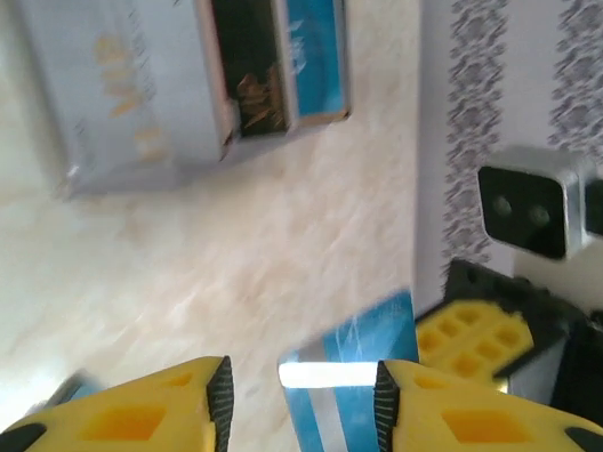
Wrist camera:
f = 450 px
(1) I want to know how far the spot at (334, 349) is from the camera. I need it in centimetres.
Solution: 14.6 centimetres.
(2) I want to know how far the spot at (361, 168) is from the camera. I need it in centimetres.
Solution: 45.8 centimetres.
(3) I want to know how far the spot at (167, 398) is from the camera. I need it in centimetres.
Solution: 7.2 centimetres.
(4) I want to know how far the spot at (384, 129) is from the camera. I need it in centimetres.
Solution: 51.0 centimetres.
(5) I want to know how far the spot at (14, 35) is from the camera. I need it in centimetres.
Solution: 15.1 centimetres.
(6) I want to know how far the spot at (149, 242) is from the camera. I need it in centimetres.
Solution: 21.6 centimetres.
